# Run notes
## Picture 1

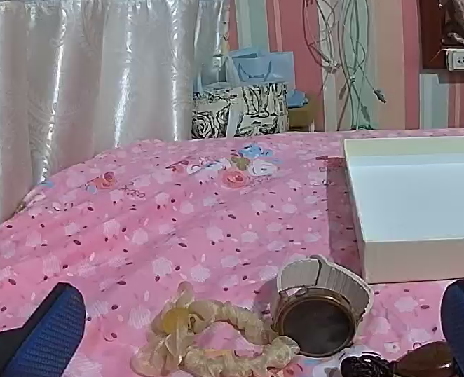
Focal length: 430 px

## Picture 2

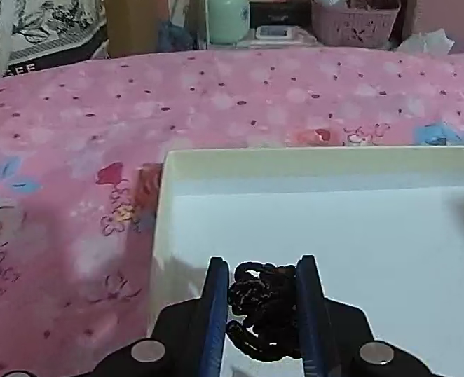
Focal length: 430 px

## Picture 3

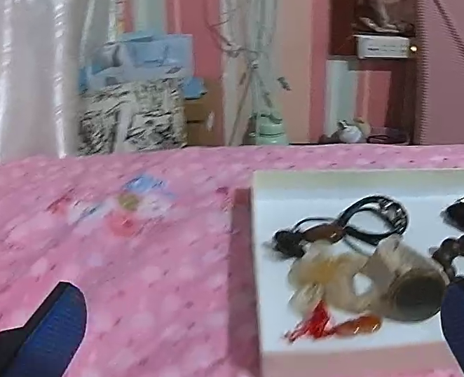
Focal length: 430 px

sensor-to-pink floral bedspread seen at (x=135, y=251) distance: 36.0 cm
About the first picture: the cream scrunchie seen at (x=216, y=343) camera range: 24.0 cm
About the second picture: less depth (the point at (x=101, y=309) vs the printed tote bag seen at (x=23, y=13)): the point at (x=101, y=309)
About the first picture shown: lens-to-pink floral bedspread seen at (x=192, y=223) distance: 37.9 cm
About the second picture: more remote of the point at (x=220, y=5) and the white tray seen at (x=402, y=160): the point at (x=220, y=5)
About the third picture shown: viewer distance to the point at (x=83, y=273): 33.3 cm
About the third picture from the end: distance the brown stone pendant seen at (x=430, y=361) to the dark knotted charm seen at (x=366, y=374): 3.7 cm
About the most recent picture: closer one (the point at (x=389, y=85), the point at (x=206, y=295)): the point at (x=206, y=295)
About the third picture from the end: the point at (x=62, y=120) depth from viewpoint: 55.2 cm
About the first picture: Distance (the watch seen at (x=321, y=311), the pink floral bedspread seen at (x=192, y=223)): 18.3 cm
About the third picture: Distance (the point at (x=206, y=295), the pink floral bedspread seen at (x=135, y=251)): 8.1 cm
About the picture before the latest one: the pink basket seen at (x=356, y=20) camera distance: 83.3 cm
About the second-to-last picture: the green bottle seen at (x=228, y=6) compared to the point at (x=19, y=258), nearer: the point at (x=19, y=258)
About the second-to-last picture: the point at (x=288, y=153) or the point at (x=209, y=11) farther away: the point at (x=209, y=11)
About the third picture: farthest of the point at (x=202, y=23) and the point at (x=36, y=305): the point at (x=202, y=23)
